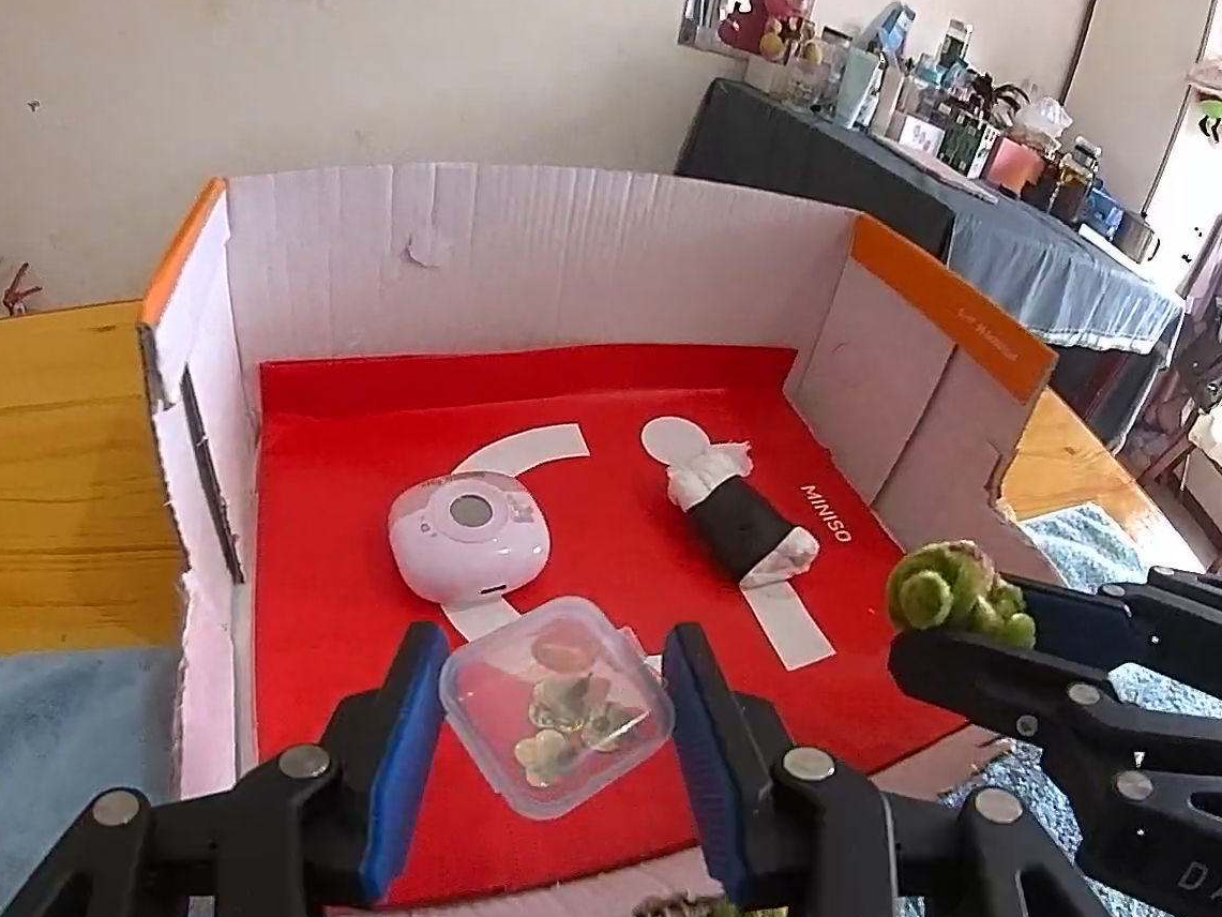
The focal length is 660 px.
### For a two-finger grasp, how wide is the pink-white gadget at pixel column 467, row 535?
5.1 cm

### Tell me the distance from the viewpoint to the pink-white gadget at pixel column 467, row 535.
Looks like 20.5 cm.

